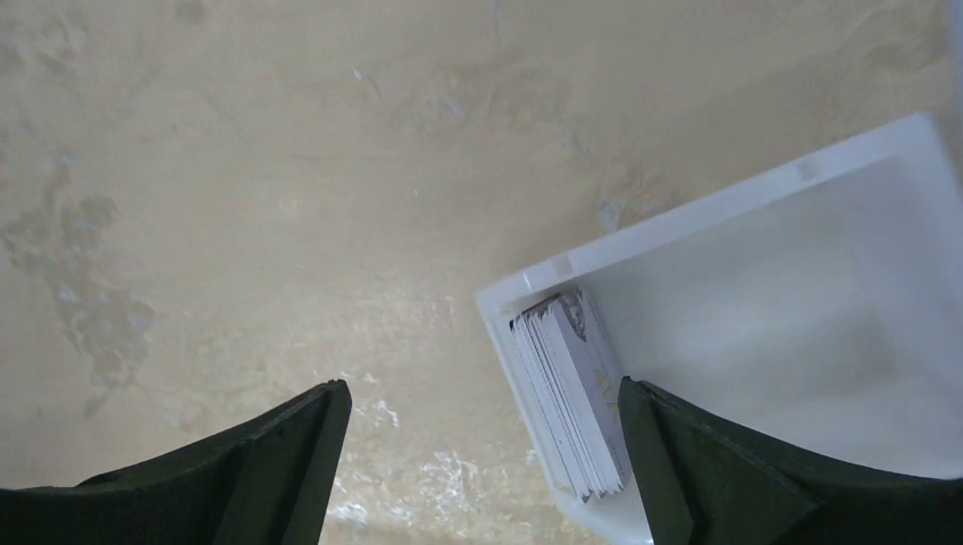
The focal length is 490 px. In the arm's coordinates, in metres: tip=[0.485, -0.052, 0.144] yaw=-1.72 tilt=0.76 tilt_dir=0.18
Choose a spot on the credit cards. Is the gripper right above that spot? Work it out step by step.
Credit cards: at (574, 392)
Going straight down, the gripper lands at: (535, 321)
Error right in the image ≈ 0.018 m
Error up in the image ≈ -0.030 m
Image right, in the arm's axes = (cos(yaw), sin(yaw)) = (cos(-1.72), sin(-1.72)) = (-0.149, -0.989)
Image up, in the arm's axes = (-sin(yaw), cos(yaw)) = (0.989, -0.149)
Move = error right · image right + error up · image up = 0.018 · (-0.149, -0.989) + (-0.030) · (0.989, -0.149) = (-0.032, -0.013) m
Target = tip + move = (0.485, -0.052) + (-0.032, -0.013) = (0.453, -0.065) m
Length of the move = √((-0.032)² + (-0.013)²) = 0.035 m
Lined up (within 0.02 m)? 0.035 ≥ 0.02, so no
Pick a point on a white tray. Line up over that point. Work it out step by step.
White tray: at (704, 210)
Going straight down, the gripper lands at: (535, 321)
Error right in the image ≈ 0.073 m
Error up in the image ≈ 0.049 m
Image right, in the arm's axes = (cos(yaw), sin(yaw)) = (cos(-1.72), sin(-1.72)) = (-0.149, -0.989)
Image up, in the arm's axes = (-sin(yaw), cos(yaw)) = (0.989, -0.149)
Move = error right · image right + error up · image up = 0.073 · (-0.149, -0.989) + 0.049 · (0.989, -0.149) = (0.038, -0.079) m
Target = tip + move = (0.485, -0.052) + (0.038, -0.079) = (0.523, -0.131) m
Length of the move = √(0.038² + (-0.079)²) = 0.088 m
Lined up before the move (within 0.02 m)? 0.088 ≥ 0.02, so no
